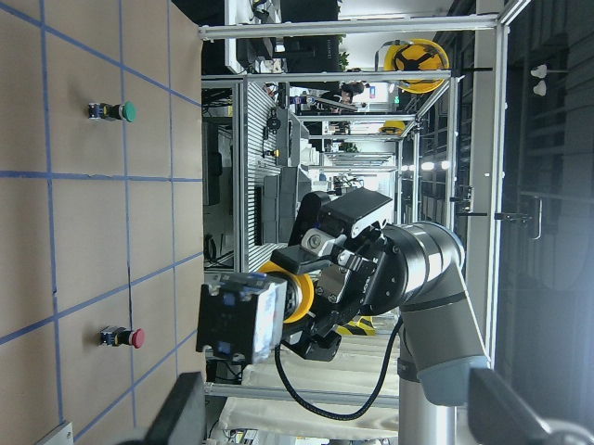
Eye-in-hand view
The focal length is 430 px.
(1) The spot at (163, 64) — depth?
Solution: 112.0 cm
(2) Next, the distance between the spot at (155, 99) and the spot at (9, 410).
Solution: 74.0 cm
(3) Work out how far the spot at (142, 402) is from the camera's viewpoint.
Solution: 104.9 cm
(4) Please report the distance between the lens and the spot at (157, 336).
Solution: 112.2 cm
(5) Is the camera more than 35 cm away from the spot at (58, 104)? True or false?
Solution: true
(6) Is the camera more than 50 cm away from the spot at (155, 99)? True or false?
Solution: true
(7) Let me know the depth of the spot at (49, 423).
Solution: 72.8 cm
